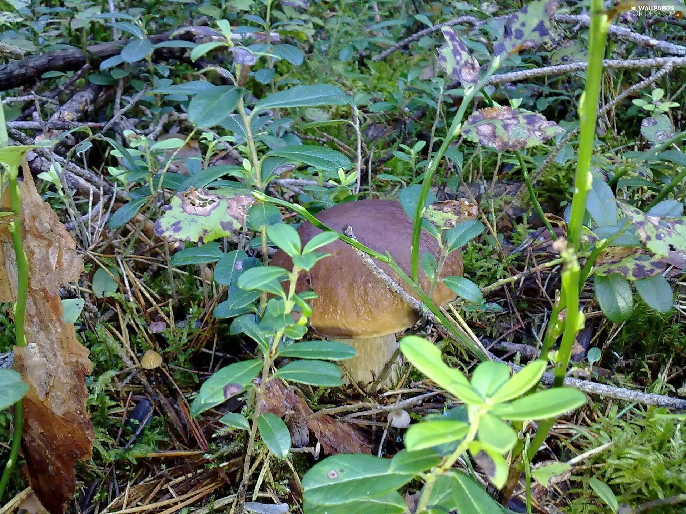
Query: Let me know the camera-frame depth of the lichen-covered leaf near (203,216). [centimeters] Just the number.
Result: 30.0
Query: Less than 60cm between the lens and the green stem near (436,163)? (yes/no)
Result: Yes.
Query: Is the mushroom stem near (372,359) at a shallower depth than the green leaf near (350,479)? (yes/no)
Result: No.
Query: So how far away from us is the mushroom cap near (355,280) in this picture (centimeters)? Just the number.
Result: 32.9
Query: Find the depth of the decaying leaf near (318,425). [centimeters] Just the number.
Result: 34.5
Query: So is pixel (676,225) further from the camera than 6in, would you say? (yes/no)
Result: Yes.
